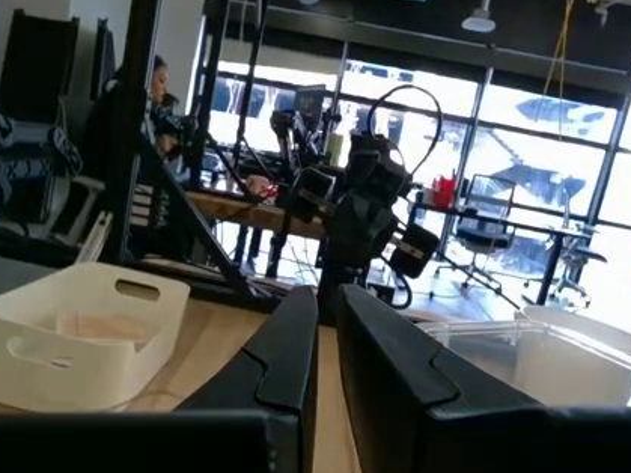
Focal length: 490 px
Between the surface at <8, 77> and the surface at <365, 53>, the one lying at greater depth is the surface at <365, 53>.
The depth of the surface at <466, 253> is 4.53 m.
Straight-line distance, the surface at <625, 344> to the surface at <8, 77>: 3.70 m.
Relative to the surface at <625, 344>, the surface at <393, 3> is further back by 3.92 m.
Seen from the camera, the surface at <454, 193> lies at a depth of 4.57 m.
